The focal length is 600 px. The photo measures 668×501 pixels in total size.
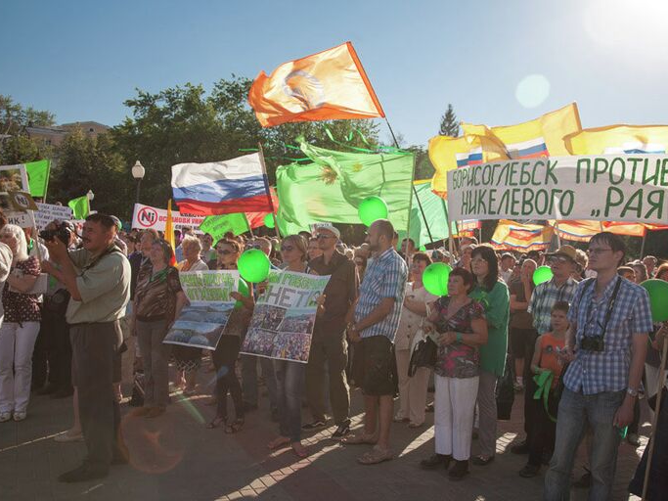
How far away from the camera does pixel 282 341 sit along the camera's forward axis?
18.1ft

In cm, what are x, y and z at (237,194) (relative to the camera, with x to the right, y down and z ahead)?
(-140, -82, 870)

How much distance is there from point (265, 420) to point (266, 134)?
3424 centimetres

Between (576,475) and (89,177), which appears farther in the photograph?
(89,177)

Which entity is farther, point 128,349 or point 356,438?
point 128,349

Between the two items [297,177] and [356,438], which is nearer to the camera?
[356,438]

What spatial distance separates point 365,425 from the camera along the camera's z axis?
583 cm

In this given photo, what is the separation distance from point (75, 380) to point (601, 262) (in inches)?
164

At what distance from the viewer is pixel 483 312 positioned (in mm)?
5024

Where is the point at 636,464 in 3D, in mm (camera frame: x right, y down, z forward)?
(2811, 1988, 5490)

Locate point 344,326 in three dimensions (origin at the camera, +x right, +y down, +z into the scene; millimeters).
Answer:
(115, 804, 6327)

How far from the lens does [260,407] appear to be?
7.40m

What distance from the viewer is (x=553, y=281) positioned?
5.95 m

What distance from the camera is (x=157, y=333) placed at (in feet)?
22.0

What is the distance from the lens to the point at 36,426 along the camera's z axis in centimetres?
636

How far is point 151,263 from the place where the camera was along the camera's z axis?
22.6 feet

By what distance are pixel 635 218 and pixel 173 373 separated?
680 cm

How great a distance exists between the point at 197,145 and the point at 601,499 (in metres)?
38.3

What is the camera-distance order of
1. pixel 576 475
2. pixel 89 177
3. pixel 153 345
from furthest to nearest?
pixel 89 177 → pixel 153 345 → pixel 576 475

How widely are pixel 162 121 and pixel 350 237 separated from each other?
15237 mm

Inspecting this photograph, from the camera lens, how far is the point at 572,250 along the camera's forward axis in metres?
6.15

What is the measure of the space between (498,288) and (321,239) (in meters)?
1.88

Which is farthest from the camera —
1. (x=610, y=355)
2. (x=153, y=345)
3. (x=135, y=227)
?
(x=135, y=227)
